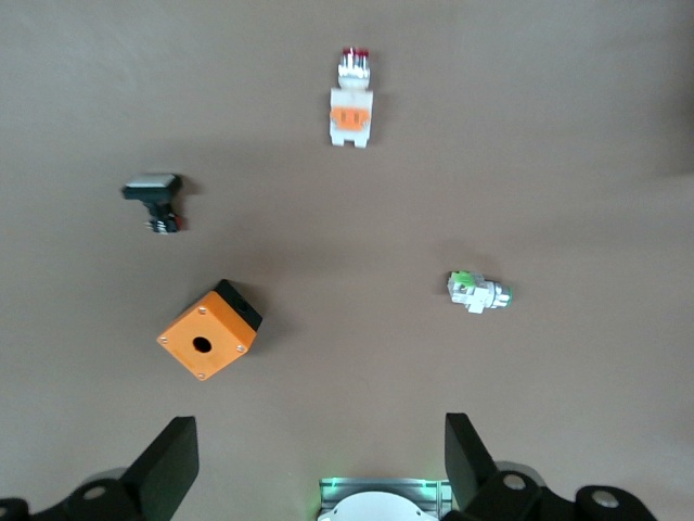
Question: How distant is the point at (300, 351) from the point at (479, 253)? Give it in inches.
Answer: Looks like 9.7 inches.

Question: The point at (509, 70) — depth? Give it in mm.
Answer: The depth is 377 millimeters.

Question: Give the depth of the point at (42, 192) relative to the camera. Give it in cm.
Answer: That's 46.4 centimeters.

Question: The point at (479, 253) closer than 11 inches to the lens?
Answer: no

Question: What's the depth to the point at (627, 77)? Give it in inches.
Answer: About 14.6 inches from the camera.

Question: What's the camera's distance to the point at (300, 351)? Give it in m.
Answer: Estimated at 0.528 meters.

